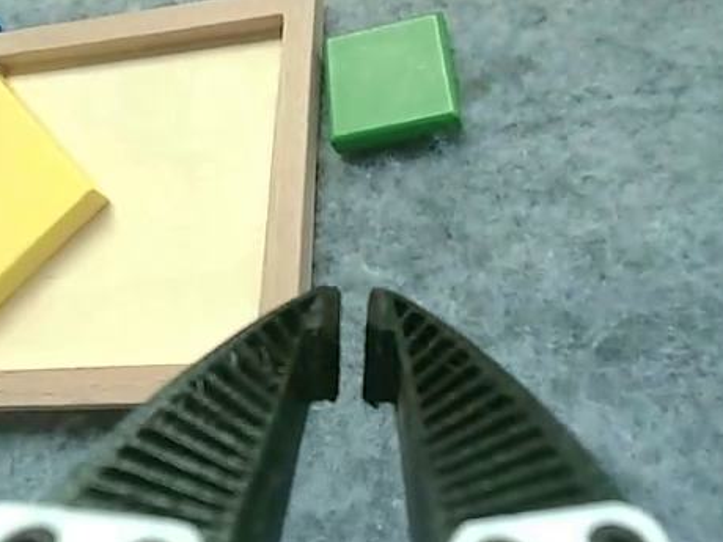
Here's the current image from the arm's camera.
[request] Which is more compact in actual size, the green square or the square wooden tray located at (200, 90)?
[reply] The green square.
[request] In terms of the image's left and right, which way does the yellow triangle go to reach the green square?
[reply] Right.
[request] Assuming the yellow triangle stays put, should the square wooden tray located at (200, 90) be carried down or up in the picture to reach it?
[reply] Down.
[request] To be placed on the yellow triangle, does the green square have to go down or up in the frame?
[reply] Down.
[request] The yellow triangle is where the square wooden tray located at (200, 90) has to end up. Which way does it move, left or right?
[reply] Left.
